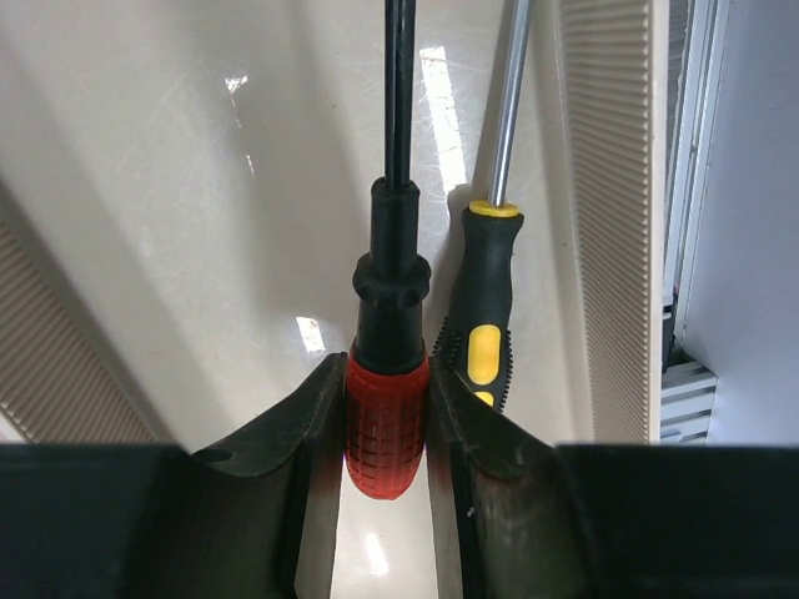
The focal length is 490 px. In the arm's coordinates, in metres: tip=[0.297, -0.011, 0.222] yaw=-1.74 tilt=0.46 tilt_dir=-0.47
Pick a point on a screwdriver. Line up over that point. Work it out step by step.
Screwdriver: pixel (472, 343)
Spot straight below the gripper: (385, 363)
Error right in the picture ≈ 0.028 m
Error up in the picture ≈ 0.003 m
Picture right, in the arm's axes = (cos(yaw), sin(yaw)) = (cos(-1.74), sin(-1.74)) = (-0.168, -0.986)
Picture up, in the arm's axes = (-sin(yaw), cos(yaw)) = (0.986, -0.168)
Move = error right × picture right + error up × picture up = 0.028 × (-0.168, -0.986) + 0.003 × (0.986, -0.168) = (-0.002, -0.028) m
Target = tip + move = (0.297, -0.011) + (-0.002, -0.028) = (0.295, -0.039) m
Length of the move = √((-0.002)² + (-0.028)²) = 0.028 m
Lined up before the move (within 0.02 m)? 0.028 ≥ 0.02, so no
